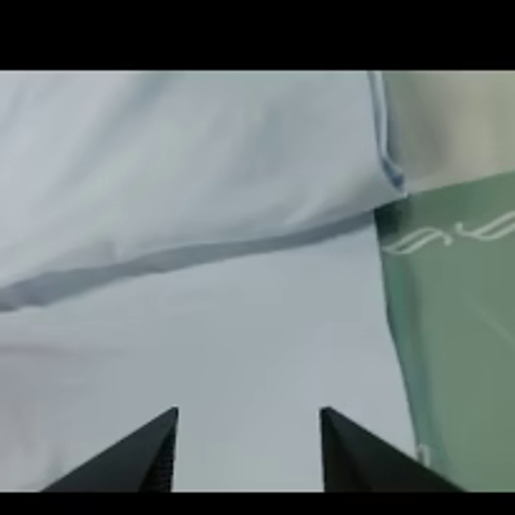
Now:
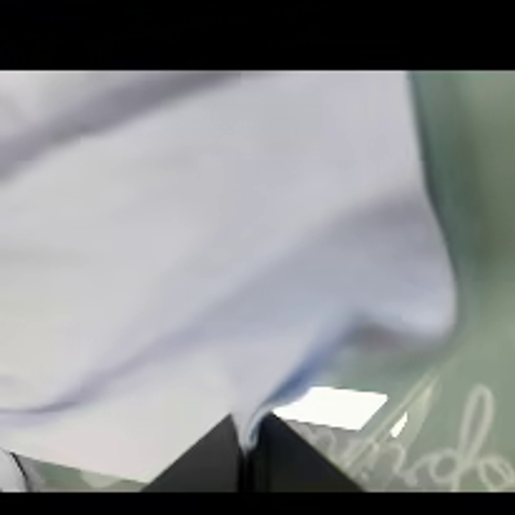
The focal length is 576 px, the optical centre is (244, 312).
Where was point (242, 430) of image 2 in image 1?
moved
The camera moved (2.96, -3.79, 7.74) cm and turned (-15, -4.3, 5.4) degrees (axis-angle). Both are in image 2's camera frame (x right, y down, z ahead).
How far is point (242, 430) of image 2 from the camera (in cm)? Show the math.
Match in image 1: it moved, so can't triangulate
Depth by eye ≈ 17.8 cm
